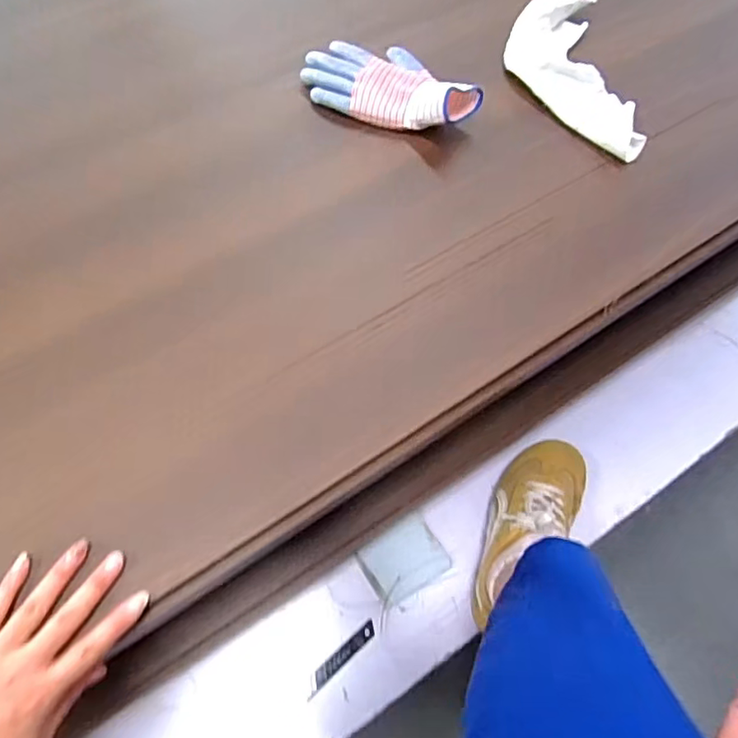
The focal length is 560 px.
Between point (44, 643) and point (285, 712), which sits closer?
point (44, 643)

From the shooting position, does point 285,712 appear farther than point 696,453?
No

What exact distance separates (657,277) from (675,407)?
0.839 feet

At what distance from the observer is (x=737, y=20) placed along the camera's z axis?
788 millimetres

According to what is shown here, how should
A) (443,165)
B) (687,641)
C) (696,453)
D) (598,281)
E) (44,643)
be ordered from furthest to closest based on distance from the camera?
(687,641)
(696,453)
(443,165)
(598,281)
(44,643)

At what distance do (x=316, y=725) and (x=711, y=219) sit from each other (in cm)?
66.4

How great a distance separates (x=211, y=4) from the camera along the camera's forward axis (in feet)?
2.431

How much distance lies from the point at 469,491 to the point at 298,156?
0.436 metres

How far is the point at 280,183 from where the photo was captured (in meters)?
0.603

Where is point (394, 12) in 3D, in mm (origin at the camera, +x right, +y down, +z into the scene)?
(34, -468, 753)

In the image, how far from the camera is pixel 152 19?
0.716 m

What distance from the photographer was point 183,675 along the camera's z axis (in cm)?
58.7

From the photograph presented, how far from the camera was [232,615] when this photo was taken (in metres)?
0.545

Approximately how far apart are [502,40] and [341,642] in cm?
73.7

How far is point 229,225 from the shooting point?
57.9 cm

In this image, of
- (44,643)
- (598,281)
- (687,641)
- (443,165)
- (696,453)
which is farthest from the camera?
(687,641)

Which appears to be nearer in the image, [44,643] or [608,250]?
[44,643]

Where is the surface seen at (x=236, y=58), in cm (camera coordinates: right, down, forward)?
(-15.9, -37.3, 68.4)

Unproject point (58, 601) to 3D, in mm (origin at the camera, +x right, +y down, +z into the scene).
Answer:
(-217, 162, 384)

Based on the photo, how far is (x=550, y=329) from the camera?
532 millimetres

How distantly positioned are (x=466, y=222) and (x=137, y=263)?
1.071 ft

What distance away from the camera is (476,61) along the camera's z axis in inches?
26.97

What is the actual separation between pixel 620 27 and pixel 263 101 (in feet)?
1.795
